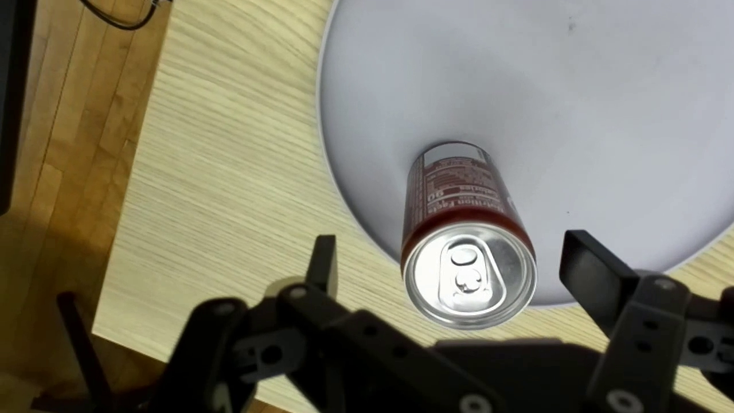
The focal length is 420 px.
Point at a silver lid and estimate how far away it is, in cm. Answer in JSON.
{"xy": [470, 274], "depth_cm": 17.2}
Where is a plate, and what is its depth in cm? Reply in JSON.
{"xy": [582, 85], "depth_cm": 23.6}
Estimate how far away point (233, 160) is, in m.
0.276
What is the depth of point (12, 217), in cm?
119.9
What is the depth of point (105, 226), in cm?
119.2
